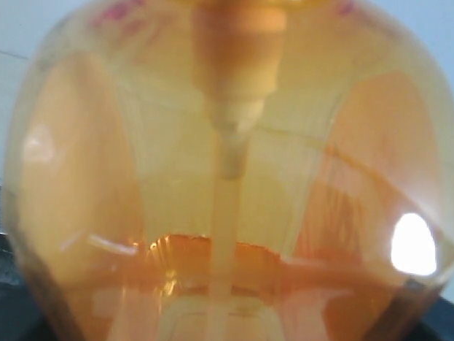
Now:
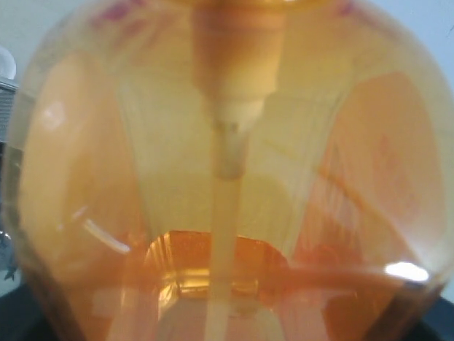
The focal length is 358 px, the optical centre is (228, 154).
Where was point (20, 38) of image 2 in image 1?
out of view
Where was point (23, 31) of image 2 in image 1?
out of view
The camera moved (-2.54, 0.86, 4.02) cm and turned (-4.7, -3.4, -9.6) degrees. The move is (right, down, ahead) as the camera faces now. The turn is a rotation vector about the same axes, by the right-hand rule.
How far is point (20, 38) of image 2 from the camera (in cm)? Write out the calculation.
Match in image 1: out of view, so can't triangulate
Depth: about 31.8 cm
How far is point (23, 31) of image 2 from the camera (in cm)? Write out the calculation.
Match in image 1: out of view, so can't triangulate
Depth: about 32.4 cm
